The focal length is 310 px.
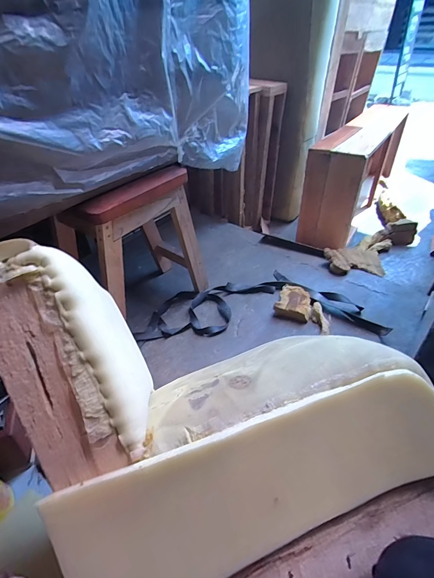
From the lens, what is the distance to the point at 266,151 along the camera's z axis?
1.51 meters

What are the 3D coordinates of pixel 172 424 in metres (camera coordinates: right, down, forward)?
(-0.057, 0.174, 0.403)

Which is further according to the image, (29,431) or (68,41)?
(68,41)

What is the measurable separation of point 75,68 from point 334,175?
1.09m

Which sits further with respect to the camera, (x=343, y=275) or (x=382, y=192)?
(x=382, y=192)

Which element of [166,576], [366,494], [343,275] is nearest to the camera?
[166,576]

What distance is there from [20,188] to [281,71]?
4.299 ft

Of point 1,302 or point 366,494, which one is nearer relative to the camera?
point 1,302

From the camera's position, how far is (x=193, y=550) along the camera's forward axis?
0.35 m

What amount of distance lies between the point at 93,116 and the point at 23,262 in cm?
43.0

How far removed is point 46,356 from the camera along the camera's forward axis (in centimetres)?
36.3

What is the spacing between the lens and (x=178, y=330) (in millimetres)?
1054

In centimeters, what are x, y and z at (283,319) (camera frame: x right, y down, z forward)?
(22.5, 10.4, 106.4)

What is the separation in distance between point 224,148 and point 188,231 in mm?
297

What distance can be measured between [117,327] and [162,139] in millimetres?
471

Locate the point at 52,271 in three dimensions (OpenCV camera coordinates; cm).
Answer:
(-19.4, -2.1, 37.2)

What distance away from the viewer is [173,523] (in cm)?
34.5

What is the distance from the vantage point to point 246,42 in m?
0.89

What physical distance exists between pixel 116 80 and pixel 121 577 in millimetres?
825

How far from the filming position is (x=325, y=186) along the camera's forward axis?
1414mm

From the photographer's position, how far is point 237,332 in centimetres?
105.2

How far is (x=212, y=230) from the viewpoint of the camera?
60.60 inches

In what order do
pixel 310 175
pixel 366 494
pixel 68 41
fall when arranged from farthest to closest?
pixel 310 175 → pixel 68 41 → pixel 366 494
